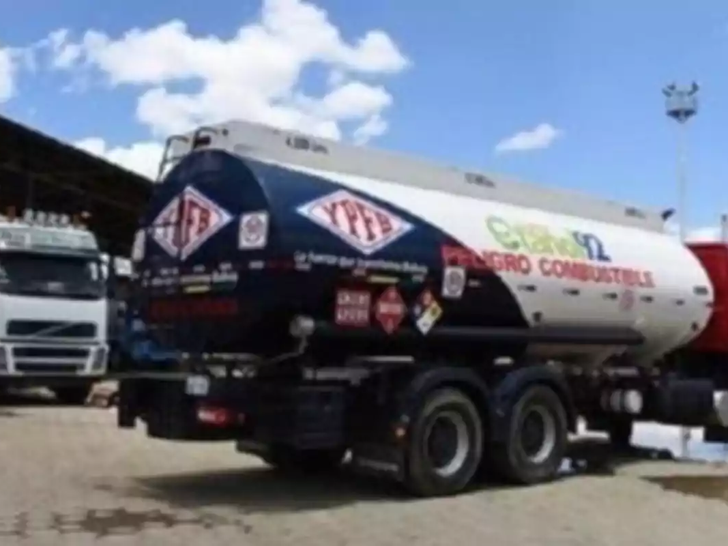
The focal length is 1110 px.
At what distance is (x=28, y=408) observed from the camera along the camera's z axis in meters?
19.9

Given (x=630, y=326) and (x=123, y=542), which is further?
(x=630, y=326)

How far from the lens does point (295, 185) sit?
9.93 meters

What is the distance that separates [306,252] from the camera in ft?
31.5

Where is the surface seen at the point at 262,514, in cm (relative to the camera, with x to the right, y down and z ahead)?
(-85, 201, 919)

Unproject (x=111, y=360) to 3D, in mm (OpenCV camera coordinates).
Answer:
(-4963, 1724, 21715)

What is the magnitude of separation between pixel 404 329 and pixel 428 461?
1.25 metres

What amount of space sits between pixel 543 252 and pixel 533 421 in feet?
5.92

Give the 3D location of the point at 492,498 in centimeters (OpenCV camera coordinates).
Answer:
(122, 213, 1045)

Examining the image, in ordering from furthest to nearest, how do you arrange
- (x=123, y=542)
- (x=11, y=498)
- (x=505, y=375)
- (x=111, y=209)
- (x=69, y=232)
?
(x=111, y=209) → (x=69, y=232) → (x=505, y=375) → (x=11, y=498) → (x=123, y=542)

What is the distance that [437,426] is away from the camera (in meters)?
10.5

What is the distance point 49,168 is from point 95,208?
5795 millimetres

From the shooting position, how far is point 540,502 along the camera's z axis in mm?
10293

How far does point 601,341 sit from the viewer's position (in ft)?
42.0

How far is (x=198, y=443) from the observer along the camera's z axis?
14329 millimetres

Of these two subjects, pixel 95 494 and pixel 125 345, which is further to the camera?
pixel 125 345

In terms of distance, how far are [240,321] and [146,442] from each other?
17.3ft

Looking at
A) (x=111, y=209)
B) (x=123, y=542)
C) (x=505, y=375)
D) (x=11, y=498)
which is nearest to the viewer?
(x=123, y=542)

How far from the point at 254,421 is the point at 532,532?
2.61 m

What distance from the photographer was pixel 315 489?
10.8 m

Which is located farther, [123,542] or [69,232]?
[69,232]

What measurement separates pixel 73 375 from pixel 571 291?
35.4ft

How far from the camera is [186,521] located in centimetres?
870
